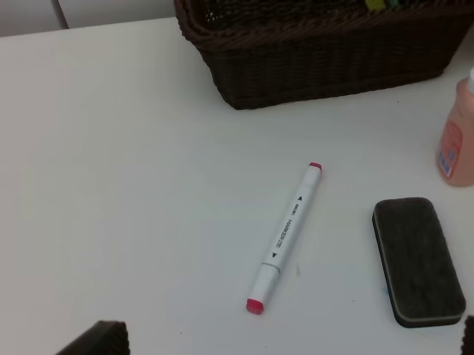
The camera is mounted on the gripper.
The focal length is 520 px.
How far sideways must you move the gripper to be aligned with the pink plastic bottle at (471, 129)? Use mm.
Right: 156 millimetres.
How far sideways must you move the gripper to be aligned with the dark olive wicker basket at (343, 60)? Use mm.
Right: 62 millimetres.
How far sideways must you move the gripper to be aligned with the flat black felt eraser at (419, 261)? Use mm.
Right: 112 millimetres.
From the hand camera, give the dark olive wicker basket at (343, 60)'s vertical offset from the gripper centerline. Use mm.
Up: 9 millimetres.
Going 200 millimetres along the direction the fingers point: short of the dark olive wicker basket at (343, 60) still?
Yep.
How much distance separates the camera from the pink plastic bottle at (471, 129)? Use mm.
About 429 millimetres.
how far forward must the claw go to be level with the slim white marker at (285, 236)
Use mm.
About 302 millimetres.
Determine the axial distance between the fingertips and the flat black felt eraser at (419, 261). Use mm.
About 269 millimetres.
